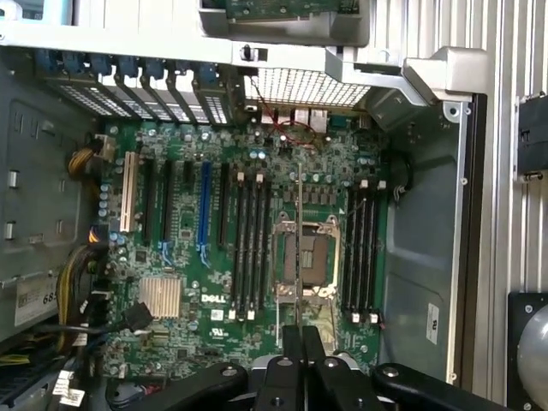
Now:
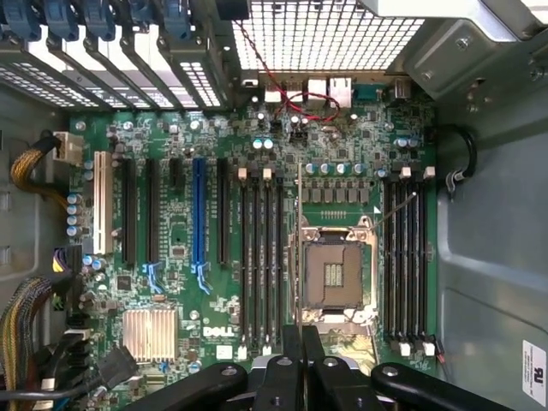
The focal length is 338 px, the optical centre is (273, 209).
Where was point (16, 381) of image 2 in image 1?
[67, 318]
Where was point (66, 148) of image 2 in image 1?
[104, 148]
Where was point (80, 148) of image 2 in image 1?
[113, 148]
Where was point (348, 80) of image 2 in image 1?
[324, 111]
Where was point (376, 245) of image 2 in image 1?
[339, 238]
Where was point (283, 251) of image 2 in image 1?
[268, 238]
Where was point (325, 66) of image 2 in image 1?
[308, 100]
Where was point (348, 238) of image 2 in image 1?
[318, 231]
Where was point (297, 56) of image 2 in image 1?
[288, 94]
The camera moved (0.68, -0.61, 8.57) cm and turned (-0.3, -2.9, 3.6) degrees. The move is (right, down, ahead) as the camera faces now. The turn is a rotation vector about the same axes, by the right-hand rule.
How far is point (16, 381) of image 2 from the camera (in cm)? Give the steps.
Match in image 1: (67, 318)
Lens distortion: small
Without the rotation = (67, 318) rotated by (0.3, 2.9, -3.6) degrees = (97, 325)
Disparity in x = 97 − 16 = 81 px
Pixels from centre = 97 − 273 = -176 px
Depth = (focal length × move right − pixels from centre × move ahead) / disparity = (338 × 0.68 − (-176) × 8.57) / 81 = (229.84 − (-1508.32)) / 81 = 1738.16 / 81 = 21.5 cm
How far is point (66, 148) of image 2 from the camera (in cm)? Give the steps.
Match in image 1: (104, 148)
Lens distortion: small
Without the rotation = (104, 148) rotated by (0.3, 2.9, -3.6) degrees = (121, 158)
Disparity in x = 121 − 66 = 55 px
Pixels from centre = 121 − 273 = -152 px
Depth = (focal length × move right − pixels from centre × move ahead) / disparity = (338 × 0.68 − (-152) × 8.57) / 55 = (229.84 − (-1302.64)) / 55 = 1532.48 / 55 = 27.9 cm
